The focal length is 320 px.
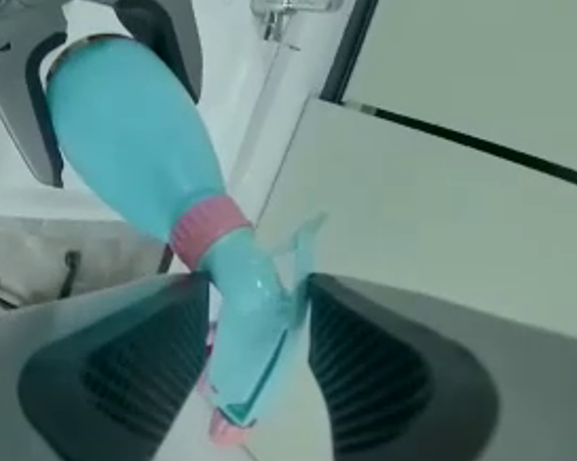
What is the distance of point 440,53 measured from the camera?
107.1 cm

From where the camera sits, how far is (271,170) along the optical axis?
1531 mm

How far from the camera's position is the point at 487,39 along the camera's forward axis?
0.96m

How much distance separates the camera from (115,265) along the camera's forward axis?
1744 millimetres

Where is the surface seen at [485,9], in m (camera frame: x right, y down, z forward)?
(0.801, -0.778, 0.935)

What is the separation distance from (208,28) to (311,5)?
26.3 cm

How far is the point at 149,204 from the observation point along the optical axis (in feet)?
0.47

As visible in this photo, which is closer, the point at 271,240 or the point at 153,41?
the point at 153,41

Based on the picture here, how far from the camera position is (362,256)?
1345mm

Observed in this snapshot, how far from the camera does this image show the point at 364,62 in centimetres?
126.9

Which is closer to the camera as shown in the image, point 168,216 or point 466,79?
point 168,216

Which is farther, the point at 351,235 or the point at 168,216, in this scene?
the point at 351,235

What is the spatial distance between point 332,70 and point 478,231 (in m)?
0.95

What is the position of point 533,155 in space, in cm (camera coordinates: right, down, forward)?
(83.2, -19.0, 93.8)

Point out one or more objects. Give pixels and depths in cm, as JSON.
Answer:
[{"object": "bottle", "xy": [123, 125], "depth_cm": 13.5}]

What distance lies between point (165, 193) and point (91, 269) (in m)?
1.83

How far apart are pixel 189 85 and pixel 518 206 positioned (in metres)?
1.16

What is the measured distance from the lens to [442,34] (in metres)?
1.05
